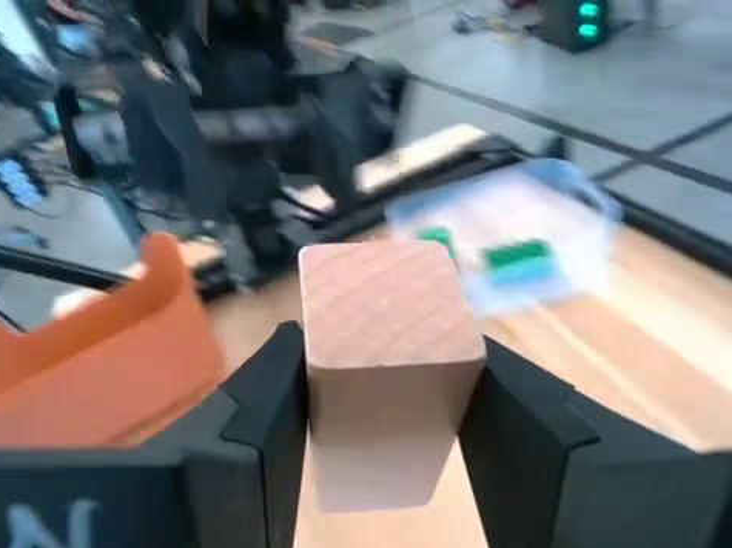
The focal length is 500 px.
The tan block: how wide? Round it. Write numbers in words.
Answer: One inch.
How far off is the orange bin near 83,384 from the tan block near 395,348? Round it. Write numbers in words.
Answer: Seventeen inches.
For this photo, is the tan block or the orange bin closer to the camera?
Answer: The tan block.
